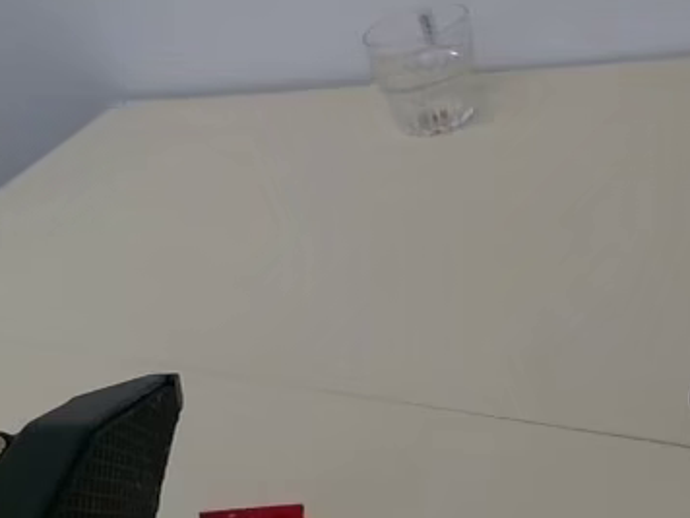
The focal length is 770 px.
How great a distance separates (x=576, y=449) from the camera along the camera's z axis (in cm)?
33.0

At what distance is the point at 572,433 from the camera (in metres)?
0.337

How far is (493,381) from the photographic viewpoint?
1.243 ft

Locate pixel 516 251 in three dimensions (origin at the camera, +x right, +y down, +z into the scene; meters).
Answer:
(0.104, -0.005, 0.467)

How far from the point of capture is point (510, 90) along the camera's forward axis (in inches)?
26.08

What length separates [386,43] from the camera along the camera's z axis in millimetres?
650

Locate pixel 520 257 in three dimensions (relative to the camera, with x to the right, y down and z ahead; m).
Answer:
(0.105, -0.001, 0.462)

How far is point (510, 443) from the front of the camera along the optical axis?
0.343m

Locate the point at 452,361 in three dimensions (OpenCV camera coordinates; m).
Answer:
(0.056, 0.054, 0.400)

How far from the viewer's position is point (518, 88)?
26.10 inches

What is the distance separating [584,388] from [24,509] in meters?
0.330

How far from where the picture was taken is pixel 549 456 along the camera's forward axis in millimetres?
330

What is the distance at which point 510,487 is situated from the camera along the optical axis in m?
0.322
